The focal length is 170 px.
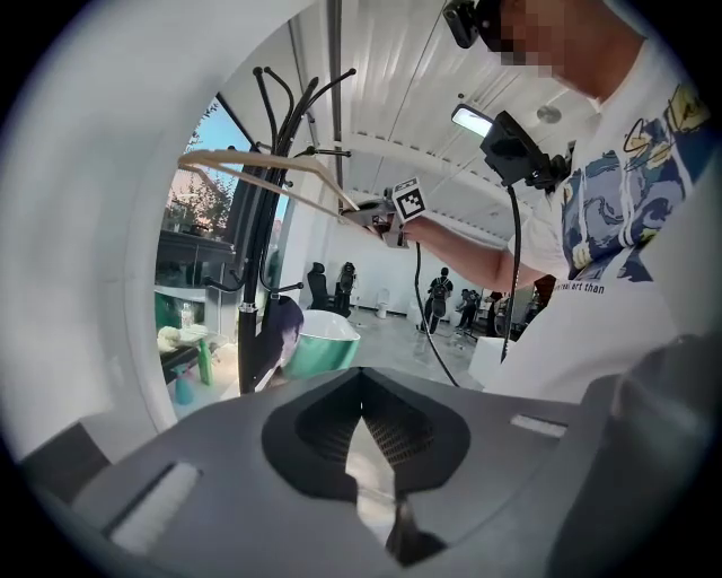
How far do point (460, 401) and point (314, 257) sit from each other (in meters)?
2.83

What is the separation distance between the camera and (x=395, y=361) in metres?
2.19

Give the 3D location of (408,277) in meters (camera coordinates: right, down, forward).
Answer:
(1.328, -0.259, 4.590)

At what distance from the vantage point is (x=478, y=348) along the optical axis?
2.02m

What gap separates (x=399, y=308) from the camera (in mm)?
4780

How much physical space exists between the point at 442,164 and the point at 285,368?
296.1cm

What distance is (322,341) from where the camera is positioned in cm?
109.0

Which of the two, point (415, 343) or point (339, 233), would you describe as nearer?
point (415, 343)

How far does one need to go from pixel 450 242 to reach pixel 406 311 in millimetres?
4627

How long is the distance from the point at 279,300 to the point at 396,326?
3.73m

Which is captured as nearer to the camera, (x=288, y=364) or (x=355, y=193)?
(x=288, y=364)

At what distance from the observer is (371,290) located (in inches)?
183.25

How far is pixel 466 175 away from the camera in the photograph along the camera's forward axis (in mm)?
1925

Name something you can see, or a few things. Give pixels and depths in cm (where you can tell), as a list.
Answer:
- hanger (270, 169)
- coat rack (255, 227): 36.3 cm

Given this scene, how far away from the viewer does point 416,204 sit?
32.7 centimetres

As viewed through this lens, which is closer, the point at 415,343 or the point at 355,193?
the point at 415,343

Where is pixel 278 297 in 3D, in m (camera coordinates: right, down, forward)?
(-0.216, 0.029, 0.421)

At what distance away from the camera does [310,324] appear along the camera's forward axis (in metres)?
1.84
